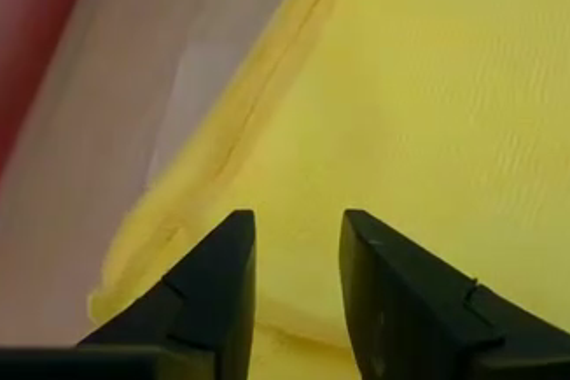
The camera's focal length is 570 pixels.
Input: What translation, sideways and vertical only, points the jaws at the yellow towel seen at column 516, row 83?
Output: 7.0 centimetres to the right and 1.5 centimetres up
Input: how far do I still have to push forward to be even with the yellow towel
Output: 6.6 centimetres
